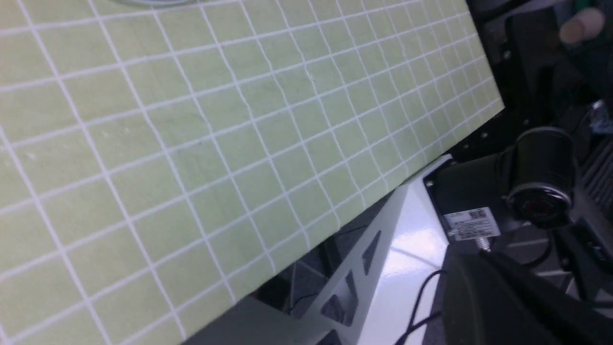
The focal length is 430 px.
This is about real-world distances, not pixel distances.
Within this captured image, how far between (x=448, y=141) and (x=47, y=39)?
1.699 feet

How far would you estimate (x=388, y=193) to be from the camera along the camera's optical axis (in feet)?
1.823

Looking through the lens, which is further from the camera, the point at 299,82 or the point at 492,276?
the point at 299,82

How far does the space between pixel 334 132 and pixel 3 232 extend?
31.9 cm

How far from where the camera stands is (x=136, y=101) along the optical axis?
341 mm

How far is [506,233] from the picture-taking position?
523 mm

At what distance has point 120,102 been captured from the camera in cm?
33.2

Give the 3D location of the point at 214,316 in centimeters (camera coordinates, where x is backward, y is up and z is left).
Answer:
(-34.8, -11.1, 7.6)

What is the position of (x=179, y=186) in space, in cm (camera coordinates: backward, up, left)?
(-35.1, -0.7, 10.5)

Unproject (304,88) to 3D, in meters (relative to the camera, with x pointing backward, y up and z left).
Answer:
(-0.468, 0.096, 0.005)

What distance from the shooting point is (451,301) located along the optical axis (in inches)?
4.38

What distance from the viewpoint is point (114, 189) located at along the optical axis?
0.317 m

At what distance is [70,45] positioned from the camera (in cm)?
31.6

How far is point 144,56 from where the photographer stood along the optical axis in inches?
13.88

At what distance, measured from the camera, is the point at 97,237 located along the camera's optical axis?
11.92 inches

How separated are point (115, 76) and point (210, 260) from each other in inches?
6.39

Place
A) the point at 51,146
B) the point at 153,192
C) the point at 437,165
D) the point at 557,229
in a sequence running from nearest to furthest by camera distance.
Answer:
the point at 51,146 → the point at 153,192 → the point at 557,229 → the point at 437,165

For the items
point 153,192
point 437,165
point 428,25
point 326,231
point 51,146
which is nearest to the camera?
point 51,146

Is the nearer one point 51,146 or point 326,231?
point 51,146

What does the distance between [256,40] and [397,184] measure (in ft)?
0.800

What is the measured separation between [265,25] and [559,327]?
41.8cm

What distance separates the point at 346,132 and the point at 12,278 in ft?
1.121

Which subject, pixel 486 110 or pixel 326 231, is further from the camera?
pixel 486 110
